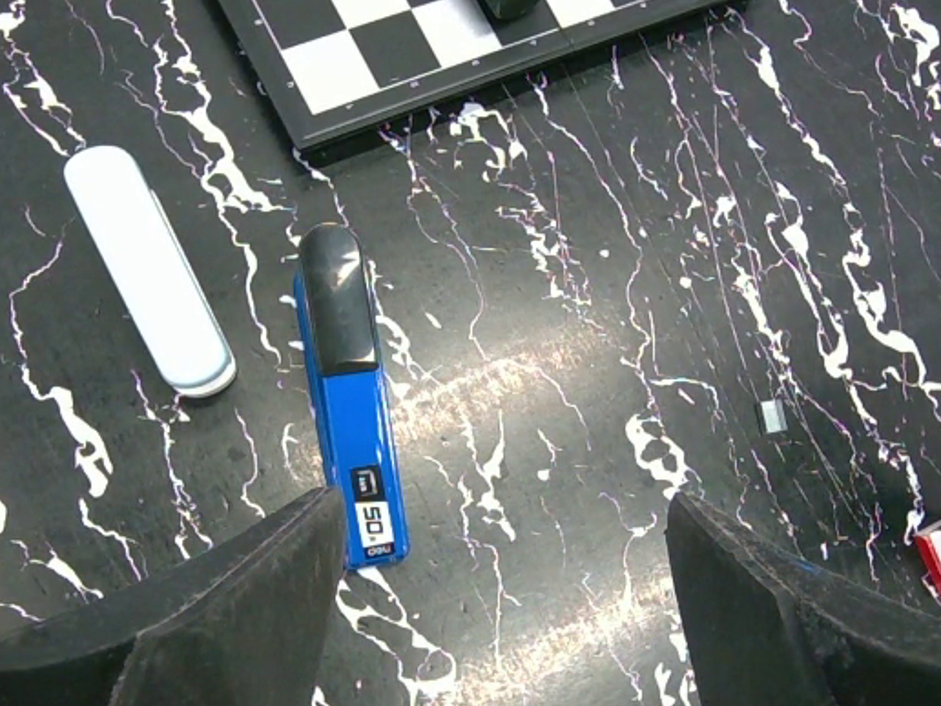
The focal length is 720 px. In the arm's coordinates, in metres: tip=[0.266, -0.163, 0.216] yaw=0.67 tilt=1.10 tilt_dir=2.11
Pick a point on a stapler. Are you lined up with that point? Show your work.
Stapler: pixel (349, 416)
Spot straight below the gripper: (408, 542)
Gap right in the image ≈ -0.029 m
Gap up in the image ≈ 0.050 m
Image right, in the arm's axes = (cos(yaw), sin(yaw)) = (cos(0.67), sin(0.67)) = (0.784, 0.621)
Image up, in the arm's axes = (-sin(yaw), cos(yaw)) = (-0.621, 0.784)
Move = gap right × image right + gap up × image up = -0.029 × (0.784, 0.621) + 0.050 × (-0.621, 0.784) = (-0.054, 0.021) m
New position = tip + move = (0.266, -0.163) + (-0.054, 0.021) = (0.212, -0.142) m
Length of the move = √((-0.054)² + 0.021²) = 0.058 m
Lined up (within 0.02 m)? 0.058 ≥ 0.02, so no
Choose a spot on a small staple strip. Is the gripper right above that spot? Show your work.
Small staple strip: pixel (772, 415)
Spot straight below the gripper: (408, 542)
Gap right in the image ≈ 0.200 m
Gap up in the image ≈ 0.072 m
Image right, in the arm's axes = (cos(yaw), sin(yaw)) = (cos(0.67), sin(0.67)) = (0.784, 0.621)
Image up, in the arm's axes = (-sin(yaw), cos(yaw)) = (-0.621, 0.784)
Move = gap right × image right + gap up × image up = 0.200 × (0.784, 0.621) + 0.072 × (-0.621, 0.784) = (0.112, 0.181) m
New position = tip + move = (0.266, -0.163) + (0.112, 0.181) = (0.378, 0.018) m
Length of the move = √(0.112² + 0.181²) = 0.213 m
Lined up (within 0.02 m)? 0.213 ≥ 0.02, so no
